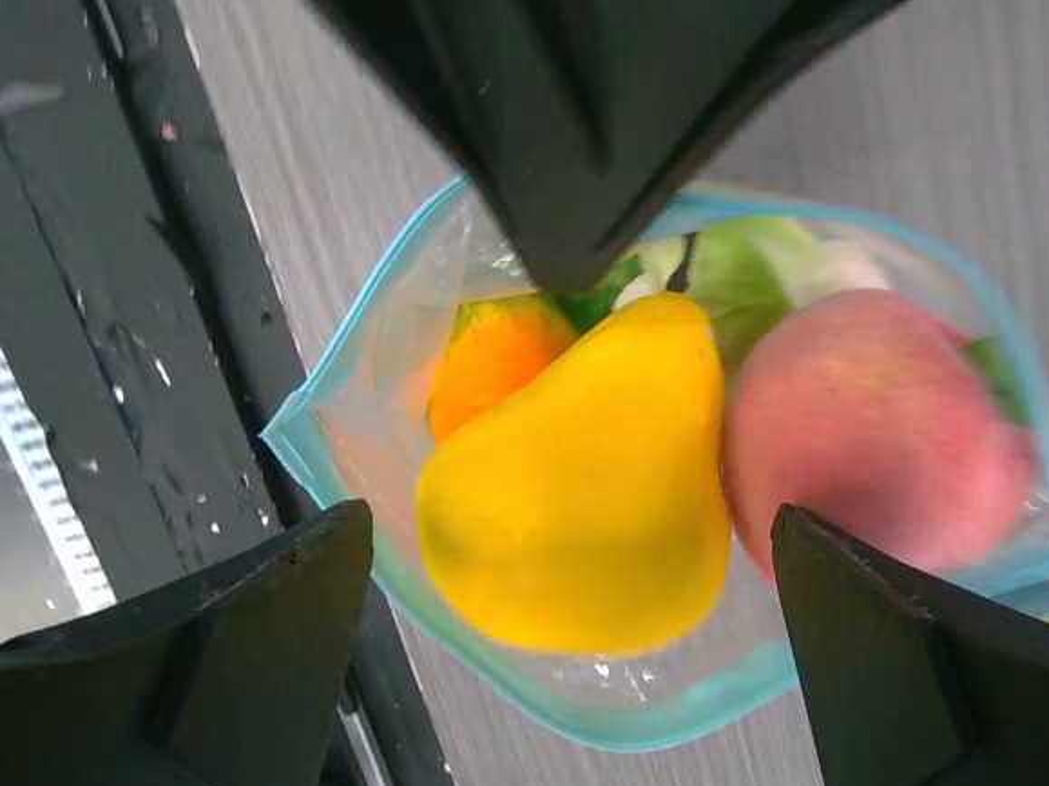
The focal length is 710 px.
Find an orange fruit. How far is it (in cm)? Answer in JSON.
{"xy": [490, 354], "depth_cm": 21.7}
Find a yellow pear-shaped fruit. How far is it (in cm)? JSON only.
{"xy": [580, 489], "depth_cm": 14.7}
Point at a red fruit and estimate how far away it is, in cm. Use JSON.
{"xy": [879, 435], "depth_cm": 14.0}
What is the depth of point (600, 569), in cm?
14.7
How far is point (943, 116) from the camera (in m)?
0.35
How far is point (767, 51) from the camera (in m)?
0.08
